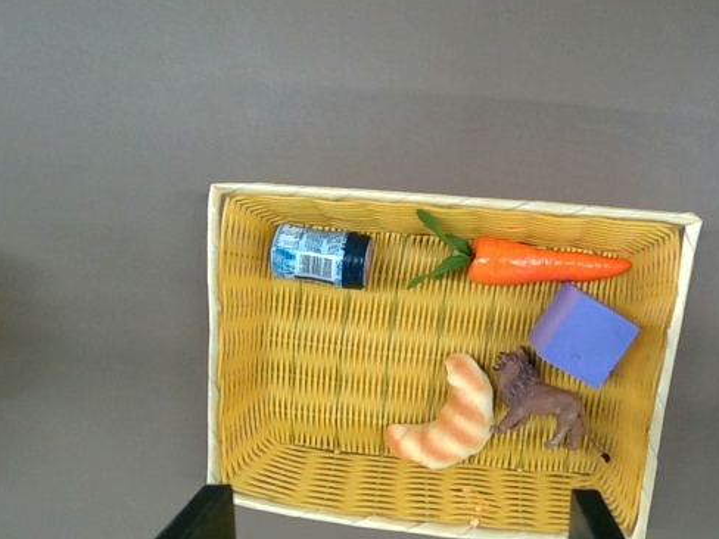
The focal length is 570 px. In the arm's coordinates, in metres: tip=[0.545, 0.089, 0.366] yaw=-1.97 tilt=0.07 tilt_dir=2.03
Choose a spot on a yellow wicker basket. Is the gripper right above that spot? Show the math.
Yellow wicker basket: at (267, 424)
Going straight down, the gripper lands at: (447, 293)
Gap right in the image ~ -0.174 m
Gap up in the image ~ -0.126 m
Image right, in the arm's axes = (cos(yaw), sin(yaw)) = (cos(-1.97), sin(-1.97)) = (-0.389, -0.921)
Image up, in the arm's axes = (-sin(yaw), cos(yaw)) = (0.921, -0.389)
Move = gap right * image right + gap up * image up = -0.174 * (-0.389, -0.921) + (-0.126) * (0.921, -0.389) = (-0.048, 0.209) m
Goal = tip + move = (0.545, 0.089) + (-0.048, 0.209) = (0.497, 0.298) m
Length of the move = sqrt((-0.048)**2 + 0.209**2) = 0.214 m
Lined up (within 0.02 m)? 0.214 >= 0.02, so no
